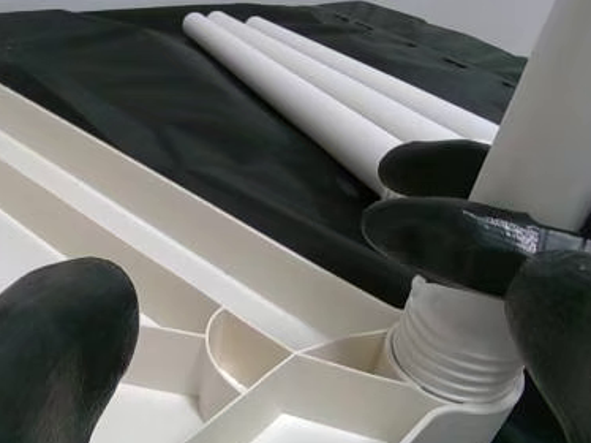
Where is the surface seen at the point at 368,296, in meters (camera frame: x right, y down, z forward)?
(0.031, 0.032, 0.266)

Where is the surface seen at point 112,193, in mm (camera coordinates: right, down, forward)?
(-93, -14, 318)

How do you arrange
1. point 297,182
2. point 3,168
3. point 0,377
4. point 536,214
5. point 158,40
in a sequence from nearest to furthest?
point 0,377 < point 536,214 < point 3,168 < point 297,182 < point 158,40

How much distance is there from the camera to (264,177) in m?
0.374

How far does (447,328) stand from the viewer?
0.224 meters

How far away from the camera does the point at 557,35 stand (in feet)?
0.631

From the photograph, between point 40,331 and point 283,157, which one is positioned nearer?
point 40,331

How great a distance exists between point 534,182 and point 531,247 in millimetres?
22

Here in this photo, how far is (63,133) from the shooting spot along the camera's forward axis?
1.101ft

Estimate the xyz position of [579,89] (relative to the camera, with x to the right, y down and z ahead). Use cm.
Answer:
(8.3, -3.9, 19.0)

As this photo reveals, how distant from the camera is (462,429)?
0.750 ft

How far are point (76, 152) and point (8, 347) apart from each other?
28.2cm

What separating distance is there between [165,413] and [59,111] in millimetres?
236

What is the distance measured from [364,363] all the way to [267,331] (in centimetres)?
4.4

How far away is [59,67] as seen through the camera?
438 millimetres

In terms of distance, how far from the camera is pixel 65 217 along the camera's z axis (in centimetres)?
28.5

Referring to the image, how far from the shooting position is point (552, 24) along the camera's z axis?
0.194m

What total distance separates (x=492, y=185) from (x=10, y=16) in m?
0.423

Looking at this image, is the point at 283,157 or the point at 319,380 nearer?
the point at 319,380

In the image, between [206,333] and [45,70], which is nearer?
[206,333]

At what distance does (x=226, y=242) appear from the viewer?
0.968ft

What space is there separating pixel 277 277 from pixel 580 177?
135mm

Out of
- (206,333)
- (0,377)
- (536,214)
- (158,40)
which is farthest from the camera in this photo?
(158,40)
